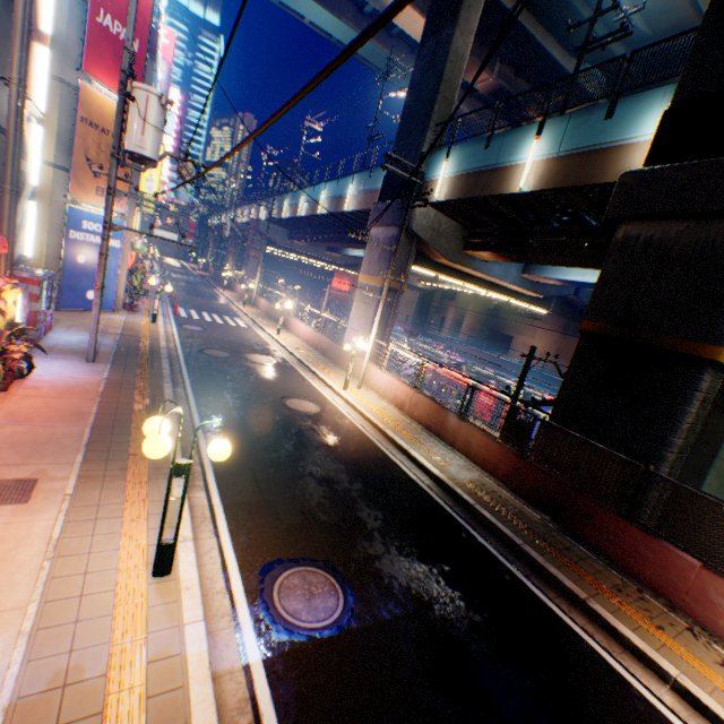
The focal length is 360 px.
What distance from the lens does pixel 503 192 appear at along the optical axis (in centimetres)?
1449

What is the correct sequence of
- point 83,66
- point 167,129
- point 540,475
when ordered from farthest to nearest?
point 167,129
point 83,66
point 540,475

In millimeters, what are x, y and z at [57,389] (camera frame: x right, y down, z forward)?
(-7501, 682, 8906)

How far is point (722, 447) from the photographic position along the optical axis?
578 inches

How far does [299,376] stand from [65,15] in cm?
1561

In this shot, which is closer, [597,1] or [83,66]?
[597,1]

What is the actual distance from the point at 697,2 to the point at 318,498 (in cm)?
3279

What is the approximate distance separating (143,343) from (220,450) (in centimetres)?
1215

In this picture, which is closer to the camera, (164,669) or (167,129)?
(164,669)

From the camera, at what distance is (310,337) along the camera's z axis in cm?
2302

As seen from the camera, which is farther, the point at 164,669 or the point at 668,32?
the point at 668,32

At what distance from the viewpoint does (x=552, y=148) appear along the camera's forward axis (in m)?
12.9

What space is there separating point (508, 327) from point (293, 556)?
206ft

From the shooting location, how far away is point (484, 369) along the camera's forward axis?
94.8 ft

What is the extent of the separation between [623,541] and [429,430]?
6351 millimetres

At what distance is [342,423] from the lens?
40.2ft

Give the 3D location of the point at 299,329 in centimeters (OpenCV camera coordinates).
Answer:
(-430, -221, 2480)

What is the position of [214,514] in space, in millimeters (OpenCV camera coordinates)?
(-2633, 2714, 6457)

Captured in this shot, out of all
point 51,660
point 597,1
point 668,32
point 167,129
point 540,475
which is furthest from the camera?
point 167,129

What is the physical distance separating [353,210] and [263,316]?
1143cm

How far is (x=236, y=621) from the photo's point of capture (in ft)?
15.3

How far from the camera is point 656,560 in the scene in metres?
7.25

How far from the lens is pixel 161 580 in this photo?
4.71 meters
